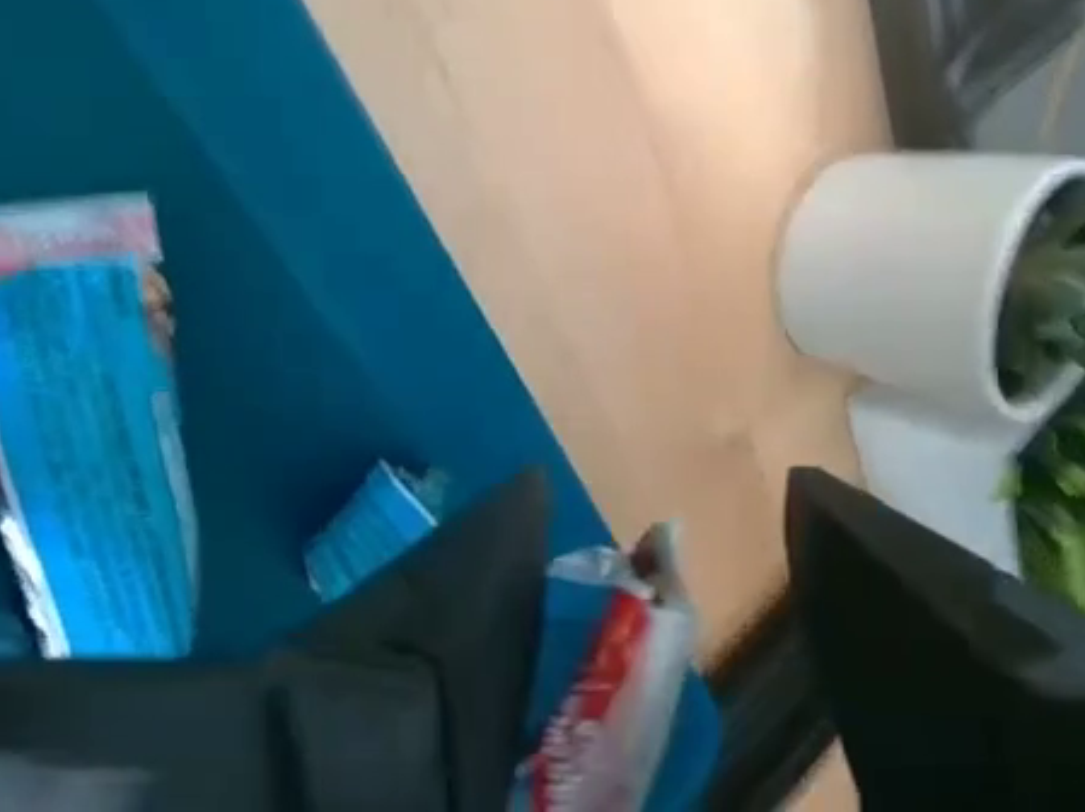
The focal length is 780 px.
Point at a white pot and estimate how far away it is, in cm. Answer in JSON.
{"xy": [907, 230], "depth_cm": 23.2}
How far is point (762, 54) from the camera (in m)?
0.24
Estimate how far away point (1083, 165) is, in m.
0.22
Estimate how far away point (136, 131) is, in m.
0.15
